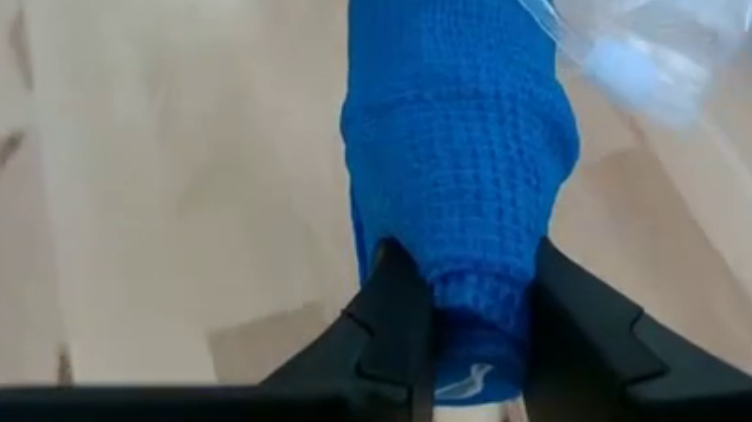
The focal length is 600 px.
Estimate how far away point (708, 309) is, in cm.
27.0
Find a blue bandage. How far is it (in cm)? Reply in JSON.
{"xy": [455, 140], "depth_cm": 9.9}
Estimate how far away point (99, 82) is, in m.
0.263
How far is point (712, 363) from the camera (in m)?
0.062
